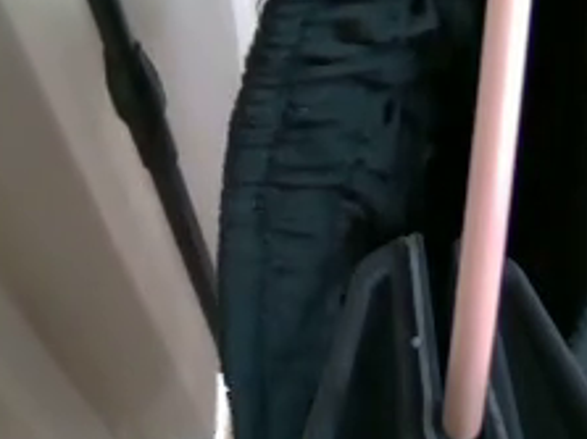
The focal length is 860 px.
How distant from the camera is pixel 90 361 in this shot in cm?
108.1

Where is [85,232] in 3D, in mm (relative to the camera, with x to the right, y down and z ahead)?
(-217, 17, 935)

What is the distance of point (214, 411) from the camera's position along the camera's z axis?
1289 millimetres

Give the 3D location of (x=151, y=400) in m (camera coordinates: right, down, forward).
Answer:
(-0.192, 0.251, 1.178)

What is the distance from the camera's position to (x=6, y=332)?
94.8 centimetres

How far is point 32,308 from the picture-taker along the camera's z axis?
98.7 centimetres

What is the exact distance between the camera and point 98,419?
1168 mm

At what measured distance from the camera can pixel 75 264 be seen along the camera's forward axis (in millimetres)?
961

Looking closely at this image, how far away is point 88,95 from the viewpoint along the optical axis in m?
0.90

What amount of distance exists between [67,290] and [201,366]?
0.30 metres

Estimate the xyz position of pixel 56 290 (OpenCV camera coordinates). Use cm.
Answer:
(-26.1, 8.2, 98.1)

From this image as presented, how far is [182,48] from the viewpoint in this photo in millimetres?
940

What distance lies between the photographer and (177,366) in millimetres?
1149
